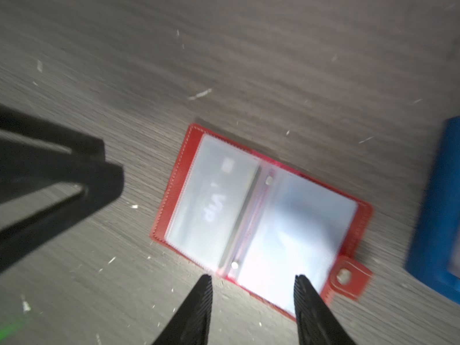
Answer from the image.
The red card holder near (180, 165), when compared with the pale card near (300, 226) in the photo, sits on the left.
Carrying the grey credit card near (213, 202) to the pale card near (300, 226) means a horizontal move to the right in the frame.
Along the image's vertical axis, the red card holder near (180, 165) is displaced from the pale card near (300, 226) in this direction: up.
